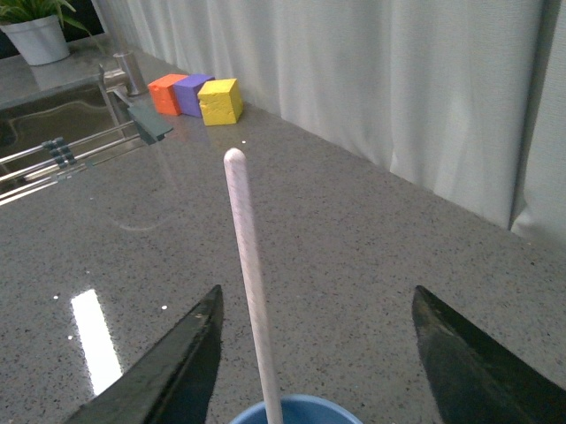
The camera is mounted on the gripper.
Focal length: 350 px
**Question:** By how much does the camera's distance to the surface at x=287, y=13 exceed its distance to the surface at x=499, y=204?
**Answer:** 13.4cm

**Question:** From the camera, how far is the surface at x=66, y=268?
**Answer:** 40.3cm

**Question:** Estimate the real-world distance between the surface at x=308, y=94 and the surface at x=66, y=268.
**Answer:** 40.3cm

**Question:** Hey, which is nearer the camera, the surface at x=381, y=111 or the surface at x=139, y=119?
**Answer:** The surface at x=381, y=111

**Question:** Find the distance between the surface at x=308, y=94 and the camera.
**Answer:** 53.9cm

